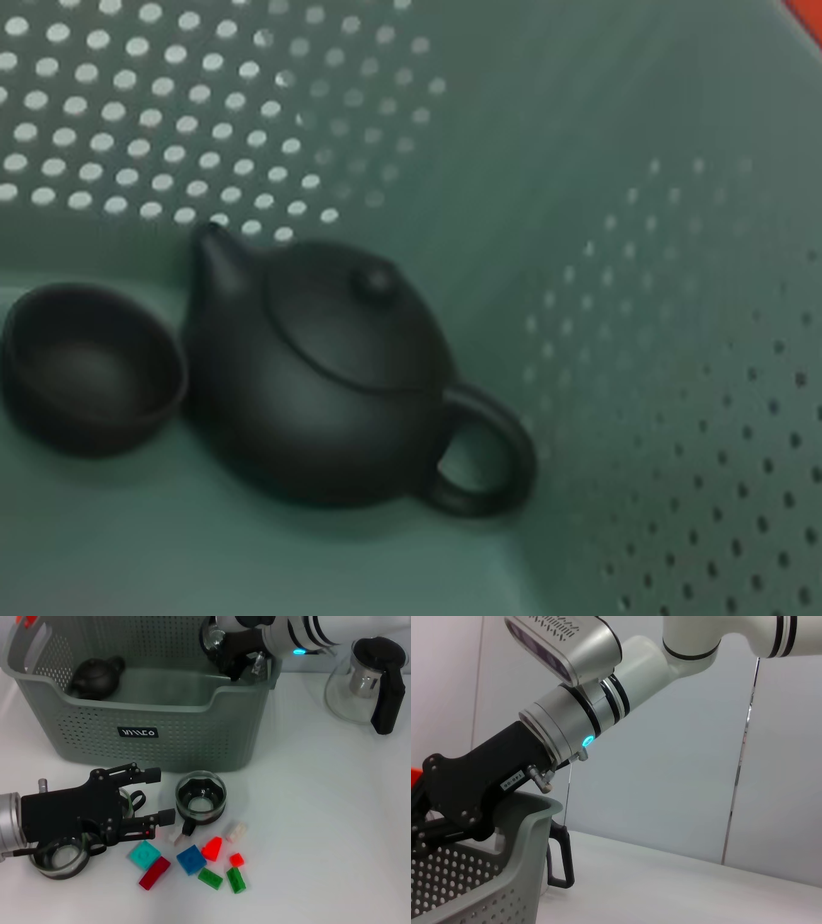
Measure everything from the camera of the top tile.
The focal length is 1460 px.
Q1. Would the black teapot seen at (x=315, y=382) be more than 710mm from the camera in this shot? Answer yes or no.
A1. no

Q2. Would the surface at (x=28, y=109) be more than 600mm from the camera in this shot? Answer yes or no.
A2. no

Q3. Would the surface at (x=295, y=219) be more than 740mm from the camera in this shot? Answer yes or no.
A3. no

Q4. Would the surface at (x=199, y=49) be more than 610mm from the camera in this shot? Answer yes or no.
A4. no

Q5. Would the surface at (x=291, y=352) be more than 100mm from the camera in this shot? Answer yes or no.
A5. yes

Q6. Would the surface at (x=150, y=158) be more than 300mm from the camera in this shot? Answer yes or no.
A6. yes

